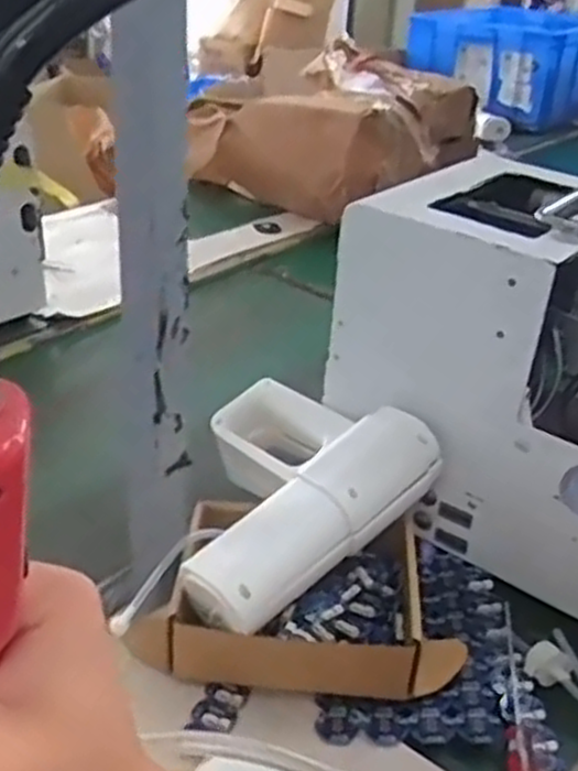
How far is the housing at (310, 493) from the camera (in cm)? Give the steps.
Opposite edges: (189, 606), (421, 420)
Real size ≈ 22.1 cm
Size in pixels = sqrt((421 - 189)^2 + (606 - 420)^2) = 297 px
Focal length ≈ 840 px
Distance = focal length * real size / size in pixels = 840 * 22.1 / 297 = 62.5 cm
